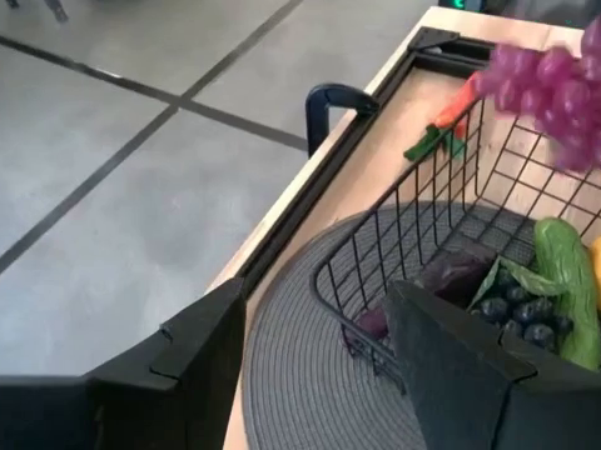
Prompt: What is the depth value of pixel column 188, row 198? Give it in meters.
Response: about 1.61 m

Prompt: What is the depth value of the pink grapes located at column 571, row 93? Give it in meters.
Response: about 0.26 m

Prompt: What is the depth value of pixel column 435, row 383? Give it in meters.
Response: about 0.08 m

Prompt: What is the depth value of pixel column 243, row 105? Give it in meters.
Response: about 1.95 m

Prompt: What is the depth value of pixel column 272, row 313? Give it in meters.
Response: about 0.39 m

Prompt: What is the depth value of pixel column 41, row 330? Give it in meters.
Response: about 1.32 m

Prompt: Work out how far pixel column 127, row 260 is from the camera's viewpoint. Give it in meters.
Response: about 1.46 m

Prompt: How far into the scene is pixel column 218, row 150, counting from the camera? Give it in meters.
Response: about 1.77 m

